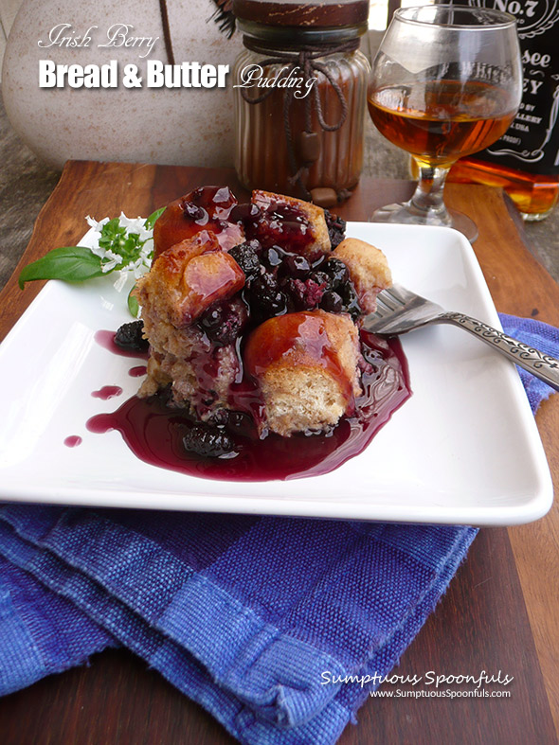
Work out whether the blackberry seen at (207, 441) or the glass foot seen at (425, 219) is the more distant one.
the glass foot

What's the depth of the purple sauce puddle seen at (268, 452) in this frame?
36.4 cm

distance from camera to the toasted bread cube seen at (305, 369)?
36.3 cm

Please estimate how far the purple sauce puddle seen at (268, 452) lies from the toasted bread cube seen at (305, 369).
3.2 cm

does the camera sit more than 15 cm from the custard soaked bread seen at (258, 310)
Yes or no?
yes

